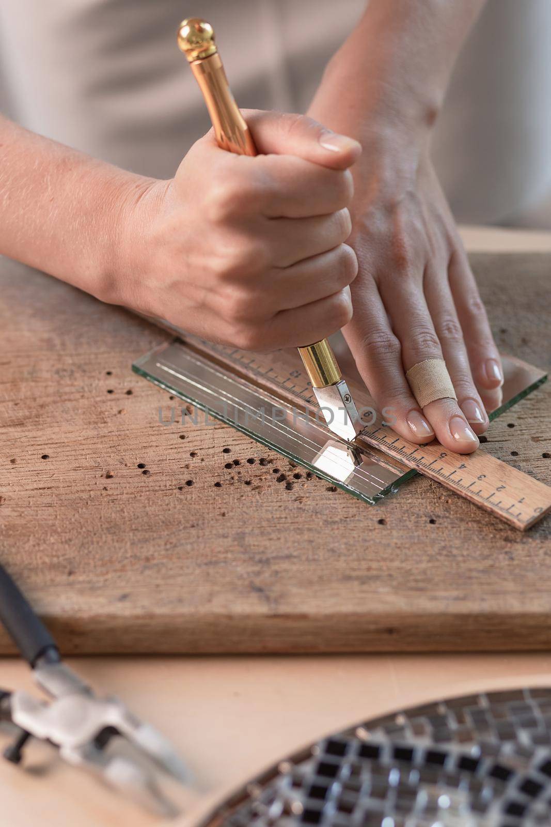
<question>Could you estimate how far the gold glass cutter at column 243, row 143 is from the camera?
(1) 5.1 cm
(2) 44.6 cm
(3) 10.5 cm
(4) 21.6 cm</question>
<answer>(2) 44.6 cm</answer>
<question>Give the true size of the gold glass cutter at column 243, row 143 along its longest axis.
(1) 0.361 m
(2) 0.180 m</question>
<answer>(2) 0.180 m</answer>
